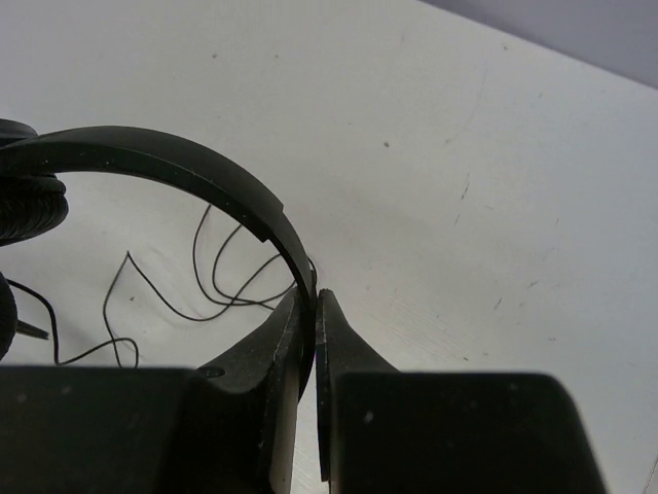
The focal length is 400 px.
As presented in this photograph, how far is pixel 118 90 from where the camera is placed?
0.576 m

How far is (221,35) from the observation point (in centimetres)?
58.0

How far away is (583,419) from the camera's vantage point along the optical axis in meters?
0.392

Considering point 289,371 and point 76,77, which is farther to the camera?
point 76,77

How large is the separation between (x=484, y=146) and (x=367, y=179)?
0.147 m

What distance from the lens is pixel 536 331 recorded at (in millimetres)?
421

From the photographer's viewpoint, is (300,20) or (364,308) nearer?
(364,308)

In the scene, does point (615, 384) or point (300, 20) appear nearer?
point (615, 384)

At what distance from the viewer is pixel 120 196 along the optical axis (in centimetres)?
52.8

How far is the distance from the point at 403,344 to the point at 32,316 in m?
0.455

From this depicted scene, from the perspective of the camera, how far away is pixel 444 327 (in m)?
0.433

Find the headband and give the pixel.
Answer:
[153, 154]

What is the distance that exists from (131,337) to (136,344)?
0.011 m

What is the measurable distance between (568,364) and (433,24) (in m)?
0.456

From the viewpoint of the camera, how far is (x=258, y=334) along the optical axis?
3.80 inches

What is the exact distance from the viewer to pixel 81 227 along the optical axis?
0.522m

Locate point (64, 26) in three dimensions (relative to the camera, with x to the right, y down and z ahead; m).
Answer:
(-0.415, -0.355, 0.624)

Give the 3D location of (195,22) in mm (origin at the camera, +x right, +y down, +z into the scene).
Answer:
(-199, -343, 593)
